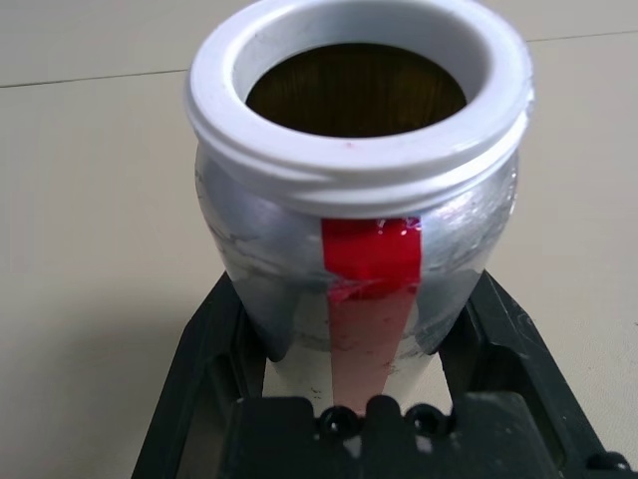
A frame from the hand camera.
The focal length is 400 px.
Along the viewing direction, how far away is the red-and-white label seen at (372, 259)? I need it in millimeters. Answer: 55
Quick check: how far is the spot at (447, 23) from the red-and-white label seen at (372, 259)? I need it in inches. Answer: 1.6
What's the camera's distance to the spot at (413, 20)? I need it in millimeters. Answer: 66
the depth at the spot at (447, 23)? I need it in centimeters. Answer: 6.3
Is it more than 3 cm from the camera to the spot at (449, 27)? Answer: yes
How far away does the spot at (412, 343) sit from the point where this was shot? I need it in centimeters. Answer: 7.7
